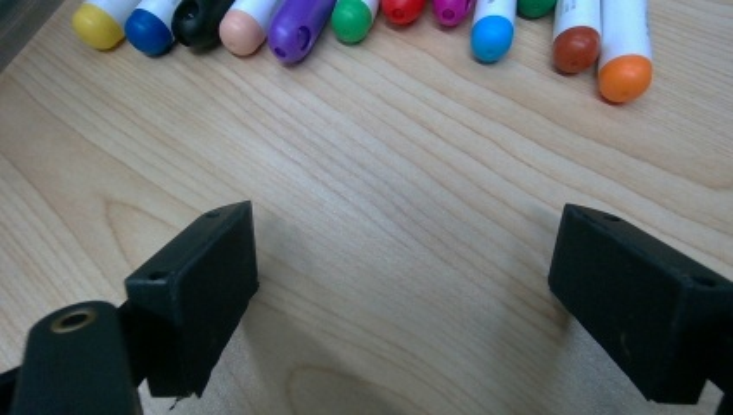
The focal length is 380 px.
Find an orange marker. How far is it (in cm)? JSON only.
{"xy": [624, 64], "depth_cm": 12.1}
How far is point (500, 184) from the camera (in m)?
0.115
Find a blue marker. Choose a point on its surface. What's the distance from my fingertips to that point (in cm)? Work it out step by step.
Where the fingertips would meet: pixel (395, 228), depth ≈ 11.2 cm
Blue marker: pixel (491, 31), depth ≈ 12.9 cm
Ahead = object depth - fingertip depth = 12.9 - 11.2 = 1.7 cm
Right of the fingertips ≈ 3.5 cm
Down from the fingertips ≈ -6.7 cm
Total distance = √(ahead² + right² + down²) = √(1.7² + 3.5² + (-6.7)²) = 7.7 cm
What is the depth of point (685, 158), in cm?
12.0
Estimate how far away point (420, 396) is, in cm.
8.9
